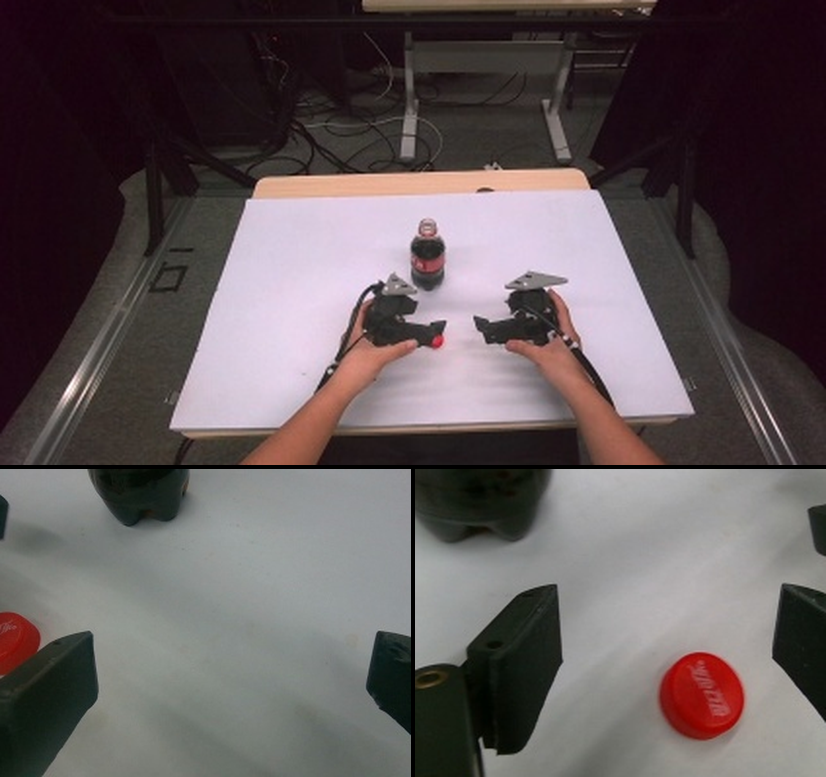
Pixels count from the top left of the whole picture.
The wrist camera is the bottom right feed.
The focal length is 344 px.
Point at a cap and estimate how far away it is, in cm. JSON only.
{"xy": [701, 693], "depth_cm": 12.3}
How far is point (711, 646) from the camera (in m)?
0.143
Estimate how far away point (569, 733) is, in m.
0.116
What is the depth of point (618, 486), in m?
0.174
